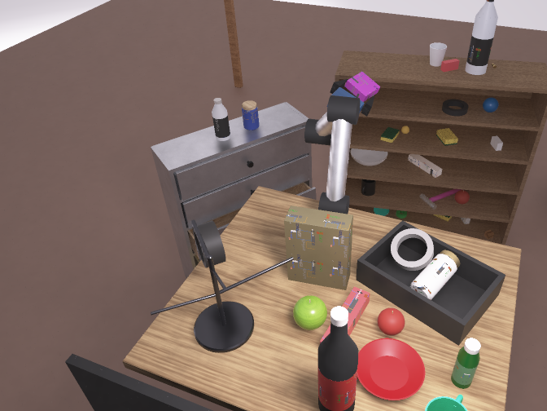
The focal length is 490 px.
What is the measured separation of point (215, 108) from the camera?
194.0cm

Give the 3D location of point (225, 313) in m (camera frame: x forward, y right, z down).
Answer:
(1.206, -0.117, 0.263)

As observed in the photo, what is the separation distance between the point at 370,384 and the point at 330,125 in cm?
66.0

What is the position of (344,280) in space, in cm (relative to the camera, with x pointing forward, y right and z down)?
(122.6, 18.0, 18.8)

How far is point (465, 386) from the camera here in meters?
1.014

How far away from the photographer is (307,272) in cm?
125.1

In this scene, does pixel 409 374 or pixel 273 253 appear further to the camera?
pixel 273 253

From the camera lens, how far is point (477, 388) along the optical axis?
1.019 meters

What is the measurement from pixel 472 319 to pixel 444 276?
0.403 feet

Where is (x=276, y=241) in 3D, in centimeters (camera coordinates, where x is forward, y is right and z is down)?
(140.6, 0.9, 10.4)

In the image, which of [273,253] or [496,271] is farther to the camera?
[273,253]

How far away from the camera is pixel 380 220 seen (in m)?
1.445

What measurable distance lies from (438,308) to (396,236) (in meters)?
0.227

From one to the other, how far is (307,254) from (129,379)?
48.7 cm

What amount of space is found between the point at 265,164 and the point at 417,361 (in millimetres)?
1210

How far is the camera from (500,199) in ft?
8.187

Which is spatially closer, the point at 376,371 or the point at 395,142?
the point at 376,371

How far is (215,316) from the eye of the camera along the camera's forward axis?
1.201 metres

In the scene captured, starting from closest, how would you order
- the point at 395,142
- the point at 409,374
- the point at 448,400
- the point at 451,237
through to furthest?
the point at 448,400, the point at 409,374, the point at 451,237, the point at 395,142

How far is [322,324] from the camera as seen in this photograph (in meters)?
1.175

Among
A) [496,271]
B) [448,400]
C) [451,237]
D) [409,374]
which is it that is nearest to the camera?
[448,400]

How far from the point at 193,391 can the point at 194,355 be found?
0.270ft

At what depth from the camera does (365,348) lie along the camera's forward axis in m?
1.091
